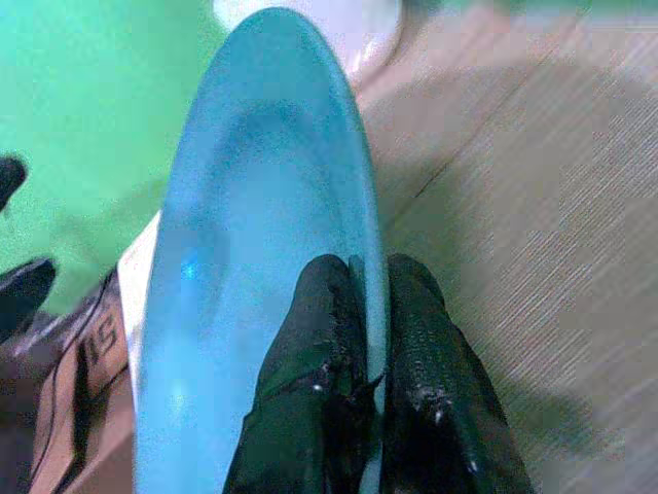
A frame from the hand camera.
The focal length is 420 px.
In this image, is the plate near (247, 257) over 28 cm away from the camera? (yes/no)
No

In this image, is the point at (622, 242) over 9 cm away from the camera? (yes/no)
Yes

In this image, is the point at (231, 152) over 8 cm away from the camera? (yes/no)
Yes

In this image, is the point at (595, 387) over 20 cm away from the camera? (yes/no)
No

